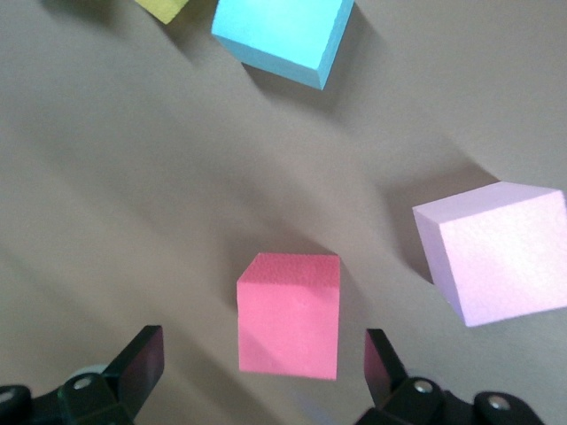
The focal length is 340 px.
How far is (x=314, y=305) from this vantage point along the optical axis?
0.647 ft

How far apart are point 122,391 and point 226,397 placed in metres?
0.197

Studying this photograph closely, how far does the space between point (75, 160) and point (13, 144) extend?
5.6 centimetres

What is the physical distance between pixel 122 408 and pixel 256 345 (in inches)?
4.98

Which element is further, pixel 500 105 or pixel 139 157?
pixel 139 157

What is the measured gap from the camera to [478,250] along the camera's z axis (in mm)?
176

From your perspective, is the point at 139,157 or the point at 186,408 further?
the point at 186,408

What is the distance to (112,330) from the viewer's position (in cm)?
29.2

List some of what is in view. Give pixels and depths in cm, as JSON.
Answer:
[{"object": "matte crimson cube", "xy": [288, 315], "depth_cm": 20.0}]

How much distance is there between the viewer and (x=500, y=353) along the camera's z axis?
9.63 inches

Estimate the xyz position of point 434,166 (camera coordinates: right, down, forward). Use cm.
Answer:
(10.0, -3.3, 23.0)

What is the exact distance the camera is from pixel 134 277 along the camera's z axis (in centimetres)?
28.0

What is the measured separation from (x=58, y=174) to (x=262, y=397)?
246 millimetres

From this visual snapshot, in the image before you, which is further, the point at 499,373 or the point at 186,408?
the point at 186,408

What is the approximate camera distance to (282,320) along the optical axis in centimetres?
20.2

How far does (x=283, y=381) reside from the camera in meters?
0.276

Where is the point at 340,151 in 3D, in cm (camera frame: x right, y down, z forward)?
(3.8, -4.5, 23.8)

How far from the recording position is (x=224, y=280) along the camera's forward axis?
0.879 feet
